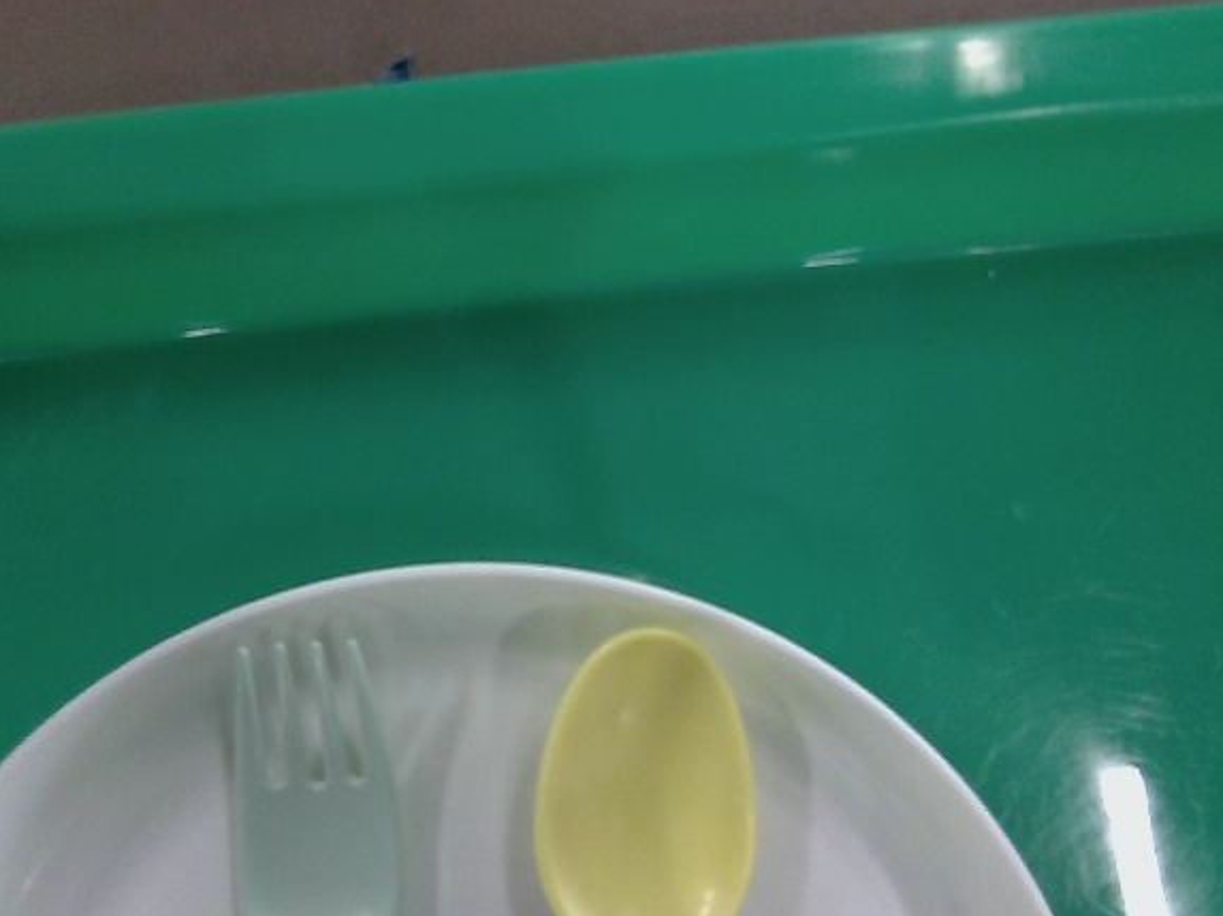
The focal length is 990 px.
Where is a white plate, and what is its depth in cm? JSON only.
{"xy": [69, 897], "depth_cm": 15.3}
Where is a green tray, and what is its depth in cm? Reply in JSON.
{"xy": [856, 342], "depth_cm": 16.3}
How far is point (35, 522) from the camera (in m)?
0.16
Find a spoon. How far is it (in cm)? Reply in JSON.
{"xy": [647, 774], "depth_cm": 14.9}
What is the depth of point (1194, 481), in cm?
16.5
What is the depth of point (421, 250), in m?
0.15
